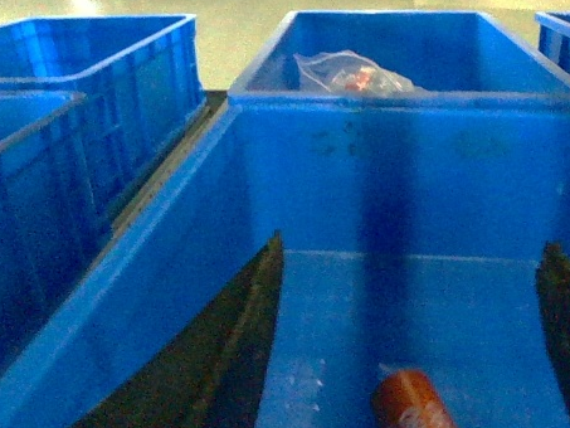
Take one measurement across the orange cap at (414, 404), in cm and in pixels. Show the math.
Actual span: about 4.7 cm
Endpoints: (373, 404), (444, 404)
Span in the image = 444 - 373 = 71 px
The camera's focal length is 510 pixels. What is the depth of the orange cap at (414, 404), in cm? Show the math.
Depth = focal length * actual span / span in the image = 510 * 4.7 / 71 = 33.8 cm
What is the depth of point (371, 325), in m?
0.429
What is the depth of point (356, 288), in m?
0.467
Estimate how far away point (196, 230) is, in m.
0.347
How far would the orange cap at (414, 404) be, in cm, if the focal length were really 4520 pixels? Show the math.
Depth = focal length * actual span / span in the image = 4520 * 4.7 / 71 = 299.2 cm
